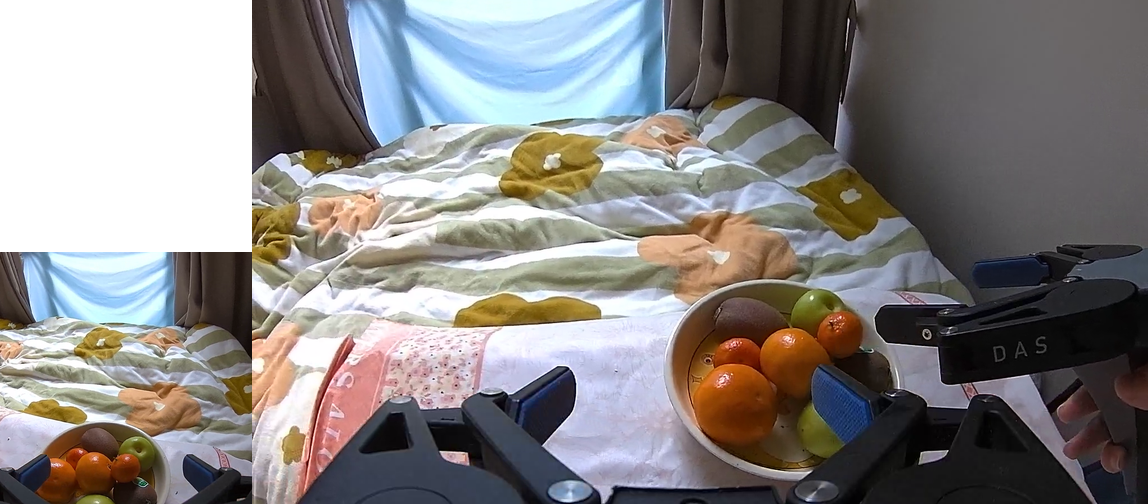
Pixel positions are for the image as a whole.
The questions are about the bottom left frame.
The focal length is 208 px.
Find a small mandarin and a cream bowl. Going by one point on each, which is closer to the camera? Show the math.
Small mandarin: pixel (125, 467), depth ≈ 24.3 cm
Cream bowl: pixel (163, 458), depth ≈ 28.6 cm
Depths: 24.3 < 28.6
Answer: small mandarin
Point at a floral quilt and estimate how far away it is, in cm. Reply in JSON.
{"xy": [100, 370], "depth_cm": 85.3}
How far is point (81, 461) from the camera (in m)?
0.27
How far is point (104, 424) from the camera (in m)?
0.35
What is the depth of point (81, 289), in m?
1.35
